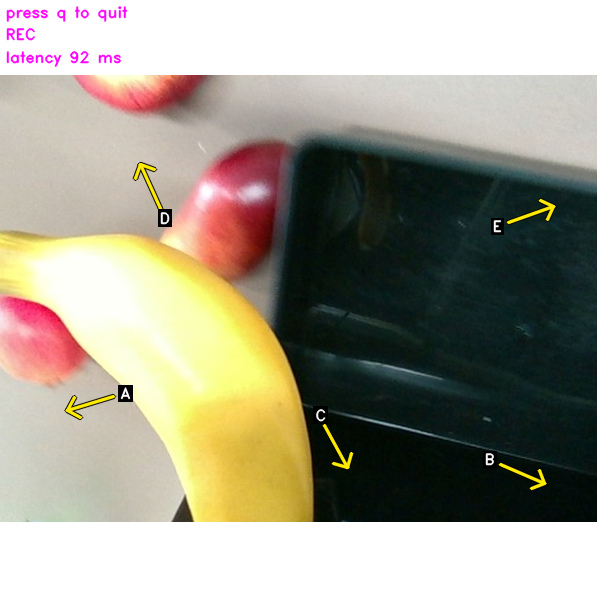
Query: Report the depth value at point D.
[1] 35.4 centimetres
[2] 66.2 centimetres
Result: 1
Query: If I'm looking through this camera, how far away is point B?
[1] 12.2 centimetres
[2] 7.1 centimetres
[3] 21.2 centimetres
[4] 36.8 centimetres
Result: 4
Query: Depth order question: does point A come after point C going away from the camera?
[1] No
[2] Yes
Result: 2
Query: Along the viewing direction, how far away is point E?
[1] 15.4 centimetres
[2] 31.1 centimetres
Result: 2
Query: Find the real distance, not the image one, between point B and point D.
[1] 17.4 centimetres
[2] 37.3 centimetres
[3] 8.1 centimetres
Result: 2
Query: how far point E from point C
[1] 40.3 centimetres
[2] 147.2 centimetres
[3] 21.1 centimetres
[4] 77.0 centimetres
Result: 3
